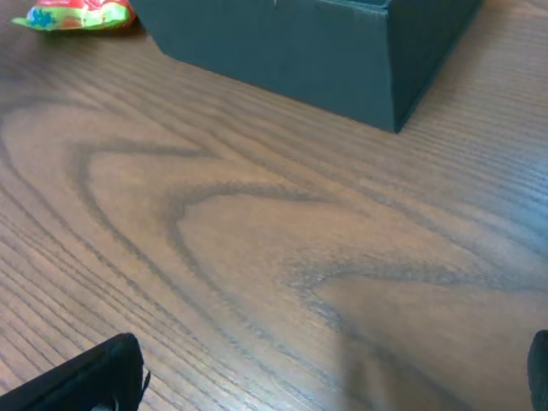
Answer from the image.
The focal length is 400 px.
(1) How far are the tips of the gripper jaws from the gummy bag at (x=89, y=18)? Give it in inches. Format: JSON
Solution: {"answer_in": 14.3}
